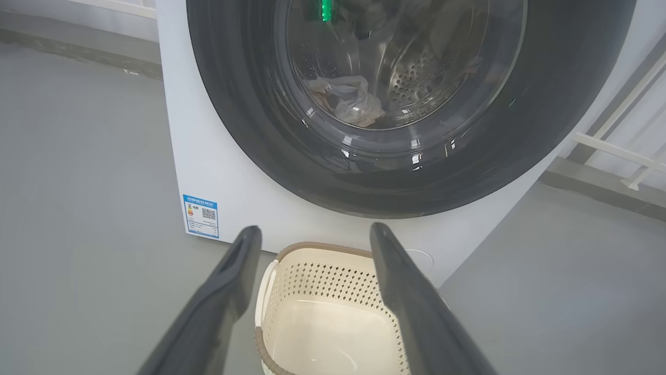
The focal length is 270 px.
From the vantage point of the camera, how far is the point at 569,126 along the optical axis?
328 mm

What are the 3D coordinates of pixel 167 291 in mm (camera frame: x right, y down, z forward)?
(-298, 187, 478)

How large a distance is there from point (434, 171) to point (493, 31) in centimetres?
17.9

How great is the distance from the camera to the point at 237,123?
1.176 ft

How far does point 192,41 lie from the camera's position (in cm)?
30.2

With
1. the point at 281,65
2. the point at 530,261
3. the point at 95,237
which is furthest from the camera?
the point at 530,261

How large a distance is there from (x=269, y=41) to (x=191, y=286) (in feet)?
1.439

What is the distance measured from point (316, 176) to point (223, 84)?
172 mm

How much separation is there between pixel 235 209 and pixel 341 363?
1.063ft

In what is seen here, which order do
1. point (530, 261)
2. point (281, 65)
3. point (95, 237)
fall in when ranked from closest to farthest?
point (281, 65) < point (95, 237) < point (530, 261)

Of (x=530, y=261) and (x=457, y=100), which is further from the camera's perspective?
(x=530, y=261)

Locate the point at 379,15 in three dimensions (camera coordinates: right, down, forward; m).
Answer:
(0.056, -0.205, 0.322)

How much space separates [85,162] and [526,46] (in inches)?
36.12

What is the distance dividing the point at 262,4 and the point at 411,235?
43.0 cm

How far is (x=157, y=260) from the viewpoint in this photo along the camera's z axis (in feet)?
1.697

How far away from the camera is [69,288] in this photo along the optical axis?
43.6 cm

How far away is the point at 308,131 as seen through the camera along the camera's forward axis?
386 mm

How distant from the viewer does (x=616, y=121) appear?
1152mm

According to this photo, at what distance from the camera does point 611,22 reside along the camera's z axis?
0.853ft

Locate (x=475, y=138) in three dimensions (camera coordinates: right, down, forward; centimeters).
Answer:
(18.5, -6.4, 35.9)

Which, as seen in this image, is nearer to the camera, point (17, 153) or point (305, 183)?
point (305, 183)

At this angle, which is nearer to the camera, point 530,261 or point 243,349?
point 243,349

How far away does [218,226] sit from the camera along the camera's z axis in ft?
1.761
